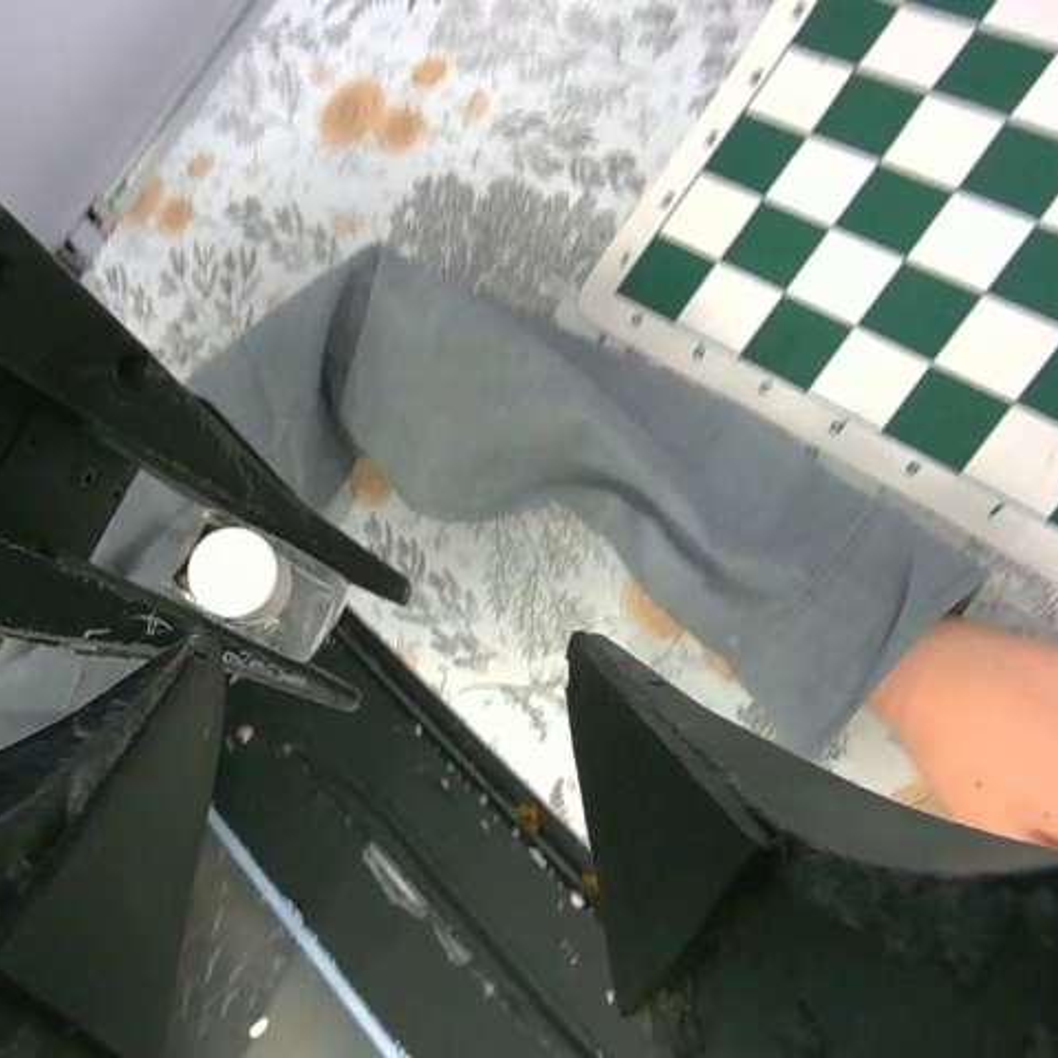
### Can the hand, opened 3 cm, get around the white cap located at (234, 567)?
yes

### Give me the depth of the floral cloth located at (448, 126).
about 56.1 cm

